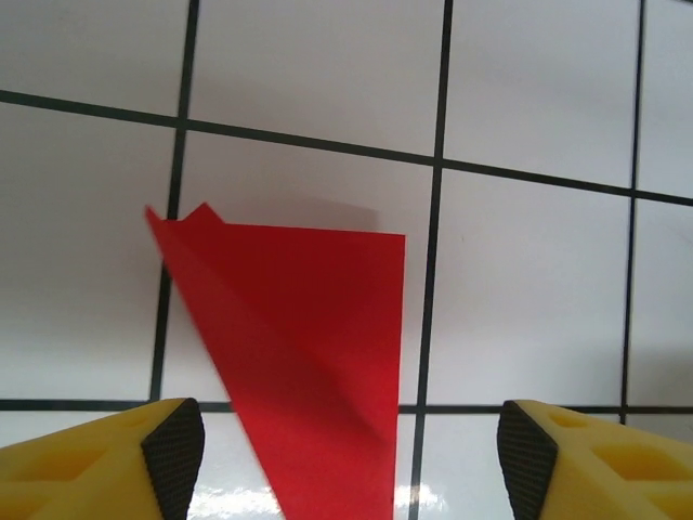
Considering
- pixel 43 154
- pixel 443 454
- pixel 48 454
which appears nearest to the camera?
pixel 48 454

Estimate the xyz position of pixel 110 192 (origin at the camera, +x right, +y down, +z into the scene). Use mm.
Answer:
(-80, -24, 146)

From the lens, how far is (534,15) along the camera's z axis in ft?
0.619

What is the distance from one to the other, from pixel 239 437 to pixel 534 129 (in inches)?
6.88

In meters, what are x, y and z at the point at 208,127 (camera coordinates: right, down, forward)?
(-0.049, -0.049, 0.155)

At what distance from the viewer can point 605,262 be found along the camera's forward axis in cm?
19.4

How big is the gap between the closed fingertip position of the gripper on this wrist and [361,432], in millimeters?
74

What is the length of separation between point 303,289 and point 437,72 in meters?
0.106

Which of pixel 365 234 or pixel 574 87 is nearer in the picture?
pixel 365 234

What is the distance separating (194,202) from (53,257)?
49 millimetres

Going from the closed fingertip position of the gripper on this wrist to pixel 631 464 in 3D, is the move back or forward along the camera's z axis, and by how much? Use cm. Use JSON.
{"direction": "back", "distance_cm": 2.4}

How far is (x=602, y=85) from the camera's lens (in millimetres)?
196

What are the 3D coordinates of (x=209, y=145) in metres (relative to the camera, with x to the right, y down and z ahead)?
(-0.049, -0.042, 0.155)

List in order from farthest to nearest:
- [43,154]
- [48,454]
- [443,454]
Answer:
[443,454] → [43,154] → [48,454]

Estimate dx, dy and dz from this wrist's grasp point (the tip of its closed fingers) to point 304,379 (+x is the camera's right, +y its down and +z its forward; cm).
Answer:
(-1.6, 0.9, 6.3)

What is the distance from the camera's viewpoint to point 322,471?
0.158 meters

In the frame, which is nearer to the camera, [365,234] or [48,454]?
[48,454]

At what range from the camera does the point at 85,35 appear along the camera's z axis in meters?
0.146

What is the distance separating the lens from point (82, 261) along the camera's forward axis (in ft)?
0.472

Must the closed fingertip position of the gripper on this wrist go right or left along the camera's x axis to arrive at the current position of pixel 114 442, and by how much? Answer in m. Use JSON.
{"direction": "left", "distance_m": 0.040}

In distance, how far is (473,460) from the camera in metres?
0.176

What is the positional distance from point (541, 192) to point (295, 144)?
10.9cm

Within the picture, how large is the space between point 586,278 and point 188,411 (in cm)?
17.6

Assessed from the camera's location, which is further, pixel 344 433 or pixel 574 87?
pixel 574 87

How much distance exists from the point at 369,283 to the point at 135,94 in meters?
0.107

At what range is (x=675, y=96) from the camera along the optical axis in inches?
8.12

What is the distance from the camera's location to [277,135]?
6.32 inches
